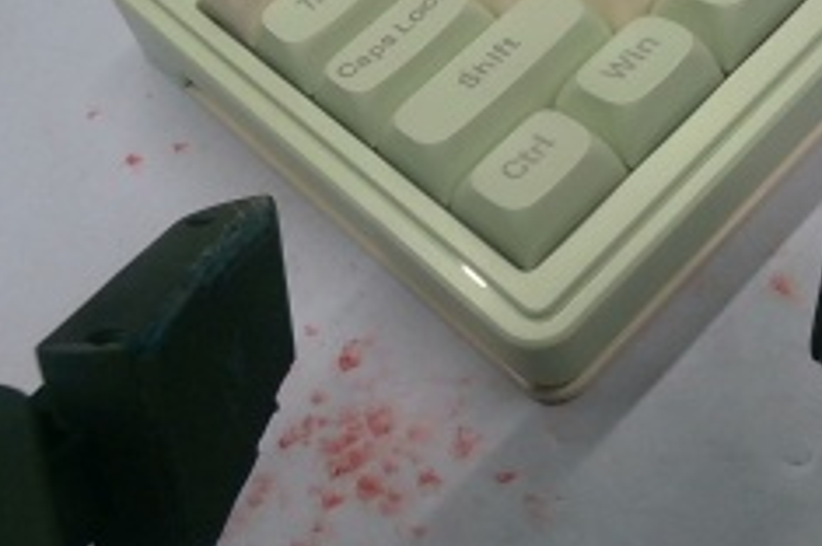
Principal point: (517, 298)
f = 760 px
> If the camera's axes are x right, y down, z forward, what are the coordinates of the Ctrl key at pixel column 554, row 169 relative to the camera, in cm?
(0.5, -1.9, 11.2)
